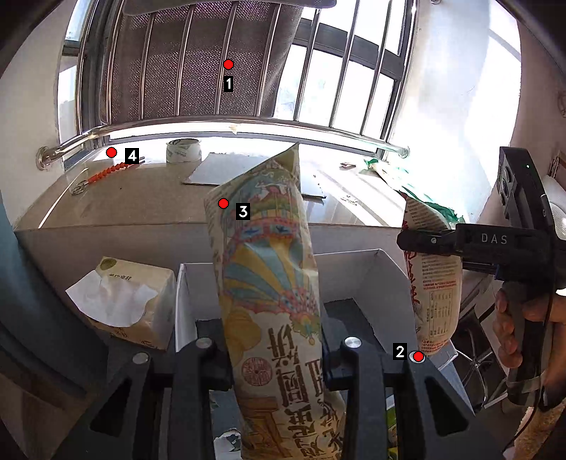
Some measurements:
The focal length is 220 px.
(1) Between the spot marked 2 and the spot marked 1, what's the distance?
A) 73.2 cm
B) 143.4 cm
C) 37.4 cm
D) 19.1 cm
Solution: A
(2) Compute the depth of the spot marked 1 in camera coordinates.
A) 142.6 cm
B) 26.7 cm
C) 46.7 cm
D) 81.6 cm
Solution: C
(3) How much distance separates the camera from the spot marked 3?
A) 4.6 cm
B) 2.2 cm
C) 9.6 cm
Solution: C
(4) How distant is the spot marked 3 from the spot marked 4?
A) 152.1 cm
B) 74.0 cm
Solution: B
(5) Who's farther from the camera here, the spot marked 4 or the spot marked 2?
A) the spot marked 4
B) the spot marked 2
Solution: A
